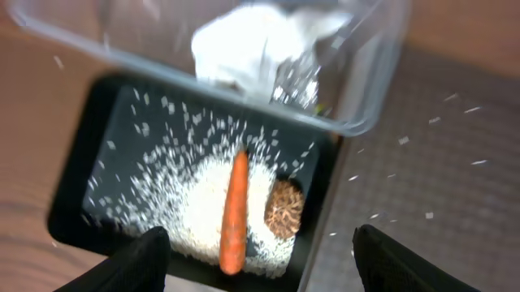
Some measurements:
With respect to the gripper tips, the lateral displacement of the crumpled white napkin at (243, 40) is 2 cm left.
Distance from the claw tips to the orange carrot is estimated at 20 cm.
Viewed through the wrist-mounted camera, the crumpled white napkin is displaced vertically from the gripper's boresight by 5 cm up.
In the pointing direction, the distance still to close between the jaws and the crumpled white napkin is 24 cm.
